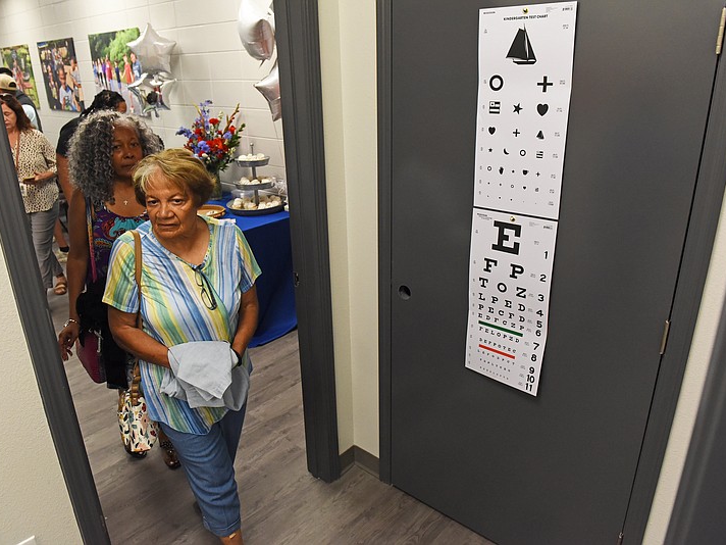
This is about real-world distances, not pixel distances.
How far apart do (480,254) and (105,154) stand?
140 cm

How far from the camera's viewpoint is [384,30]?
1.74 meters

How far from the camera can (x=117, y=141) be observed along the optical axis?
206cm

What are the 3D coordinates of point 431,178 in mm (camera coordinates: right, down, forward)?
(218, -299, 1787)

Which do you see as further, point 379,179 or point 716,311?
point 379,179

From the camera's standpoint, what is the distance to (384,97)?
1.82 m

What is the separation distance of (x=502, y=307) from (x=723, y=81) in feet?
2.66

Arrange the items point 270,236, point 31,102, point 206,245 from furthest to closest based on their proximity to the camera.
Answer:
1. point 31,102
2. point 270,236
3. point 206,245

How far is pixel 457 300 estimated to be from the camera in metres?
1.86

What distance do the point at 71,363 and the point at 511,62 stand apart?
3129 millimetres

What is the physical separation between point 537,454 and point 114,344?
60.0 inches

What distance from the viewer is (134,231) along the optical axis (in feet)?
5.70

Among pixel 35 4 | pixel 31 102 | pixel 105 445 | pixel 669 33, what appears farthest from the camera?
pixel 35 4

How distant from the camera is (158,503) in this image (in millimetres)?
2310

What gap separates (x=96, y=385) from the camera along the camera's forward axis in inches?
125

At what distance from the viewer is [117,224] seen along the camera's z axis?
6.81 ft

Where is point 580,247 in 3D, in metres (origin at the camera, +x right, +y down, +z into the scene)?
(0.59, -0.07, 1.54)

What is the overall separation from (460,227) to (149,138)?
127 cm

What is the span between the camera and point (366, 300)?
2.18 meters

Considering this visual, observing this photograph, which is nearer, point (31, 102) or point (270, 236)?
point (270, 236)

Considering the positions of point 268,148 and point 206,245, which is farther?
point 268,148

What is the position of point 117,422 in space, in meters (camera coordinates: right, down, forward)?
(-1.26, 0.76, 2.84)

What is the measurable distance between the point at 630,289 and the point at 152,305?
4.47 ft
